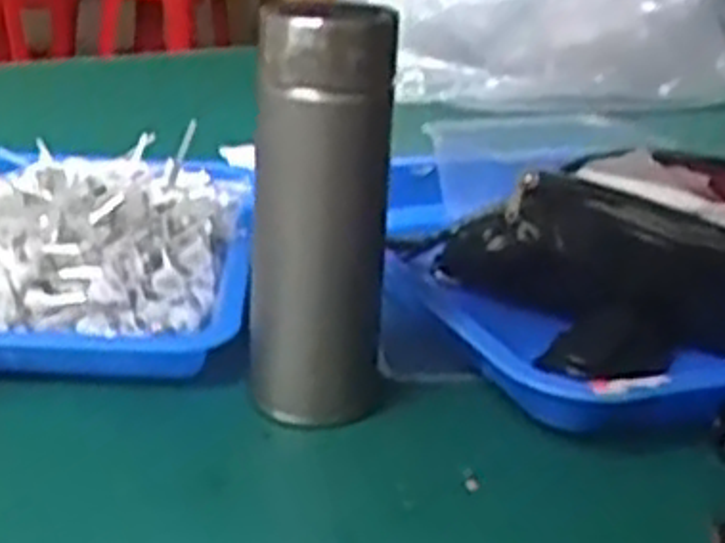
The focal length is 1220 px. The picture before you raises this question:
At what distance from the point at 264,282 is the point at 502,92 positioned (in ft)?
1.892

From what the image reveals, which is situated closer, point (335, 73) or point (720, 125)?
point (335, 73)

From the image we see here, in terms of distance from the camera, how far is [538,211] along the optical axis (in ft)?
2.281

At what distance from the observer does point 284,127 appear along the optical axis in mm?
576

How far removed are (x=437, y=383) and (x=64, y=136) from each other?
1.222ft

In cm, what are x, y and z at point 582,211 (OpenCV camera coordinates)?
(11.9, -3.3, 67.7)

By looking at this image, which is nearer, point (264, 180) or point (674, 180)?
point (264, 180)

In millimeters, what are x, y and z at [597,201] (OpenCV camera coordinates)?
(126, -38, 675)

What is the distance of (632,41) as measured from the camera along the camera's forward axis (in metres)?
1.135

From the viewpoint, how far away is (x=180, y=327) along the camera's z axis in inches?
27.20

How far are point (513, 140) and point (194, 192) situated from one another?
0.303 metres

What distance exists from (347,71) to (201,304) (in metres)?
0.206

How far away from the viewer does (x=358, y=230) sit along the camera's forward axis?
59.7 centimetres

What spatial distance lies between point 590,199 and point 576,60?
22.38 inches

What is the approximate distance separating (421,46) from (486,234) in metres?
0.506

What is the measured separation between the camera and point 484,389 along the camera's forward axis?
0.672m

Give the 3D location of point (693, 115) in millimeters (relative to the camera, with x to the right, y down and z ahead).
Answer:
(301, -143, 1148)

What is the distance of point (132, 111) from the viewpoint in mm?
880

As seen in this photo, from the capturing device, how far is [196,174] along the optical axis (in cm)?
82.2

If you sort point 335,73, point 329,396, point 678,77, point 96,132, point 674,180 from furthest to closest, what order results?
point 678,77 > point 96,132 > point 674,180 > point 329,396 > point 335,73

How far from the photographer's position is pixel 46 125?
0.895 meters

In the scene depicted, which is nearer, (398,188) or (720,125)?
(398,188)

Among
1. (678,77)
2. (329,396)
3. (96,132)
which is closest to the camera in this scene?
(329,396)
